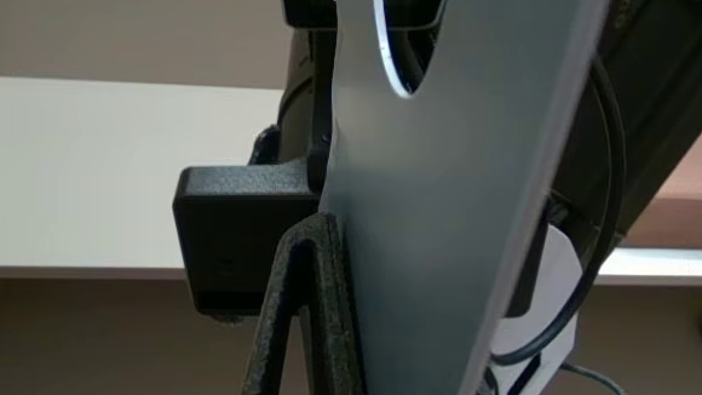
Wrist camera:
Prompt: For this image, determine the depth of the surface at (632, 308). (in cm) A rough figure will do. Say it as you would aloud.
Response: one hundred fifty-one centimetres

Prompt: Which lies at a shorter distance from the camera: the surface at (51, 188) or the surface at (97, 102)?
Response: the surface at (51, 188)

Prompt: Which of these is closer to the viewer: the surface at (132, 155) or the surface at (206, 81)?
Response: the surface at (132, 155)

